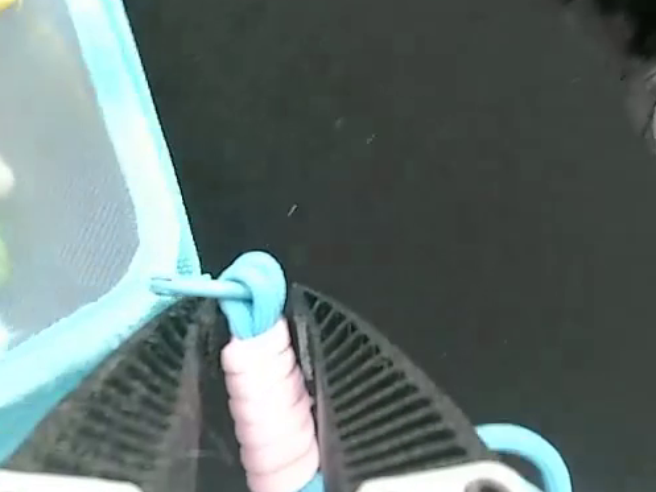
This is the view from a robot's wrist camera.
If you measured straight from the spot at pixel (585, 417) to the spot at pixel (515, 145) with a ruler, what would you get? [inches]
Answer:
6.5 inches or so.
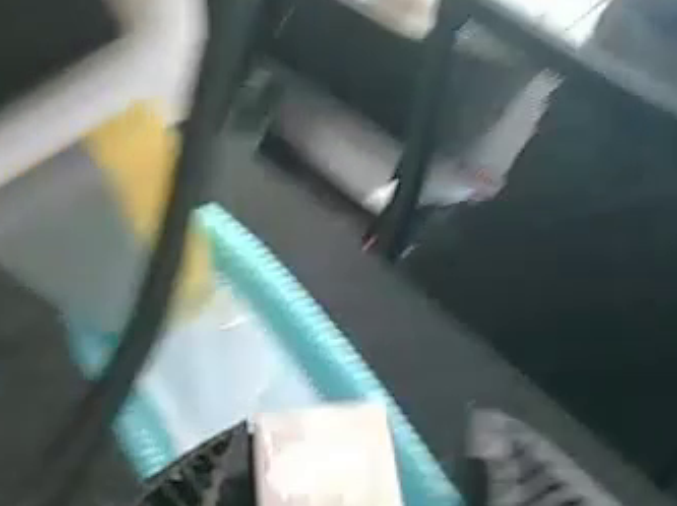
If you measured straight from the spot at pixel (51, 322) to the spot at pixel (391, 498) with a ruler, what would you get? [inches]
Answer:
11.4 inches or so.
